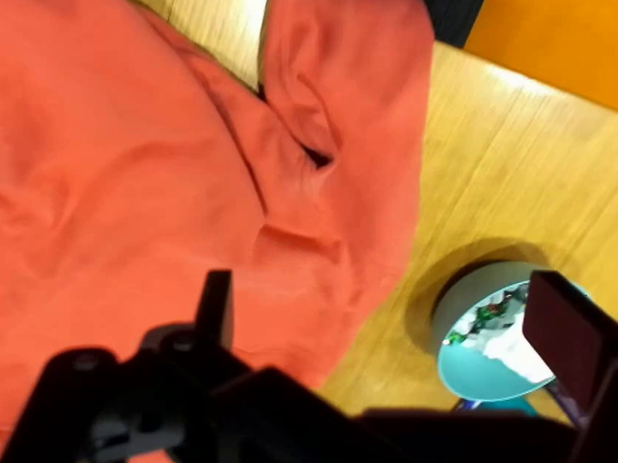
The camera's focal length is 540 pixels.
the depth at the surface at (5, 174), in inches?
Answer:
16.1in, roughly.
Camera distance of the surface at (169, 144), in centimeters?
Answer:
The camera is 43.5cm from the surface at (169, 144).
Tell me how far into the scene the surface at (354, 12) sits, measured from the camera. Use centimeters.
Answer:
About 43.0cm from the camera.
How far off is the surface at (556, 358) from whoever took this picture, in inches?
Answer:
Roughly 5.8in from the viewpoint.
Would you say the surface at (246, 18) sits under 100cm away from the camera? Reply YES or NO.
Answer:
YES
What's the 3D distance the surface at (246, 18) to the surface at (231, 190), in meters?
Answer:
Straight line: 0.141m.
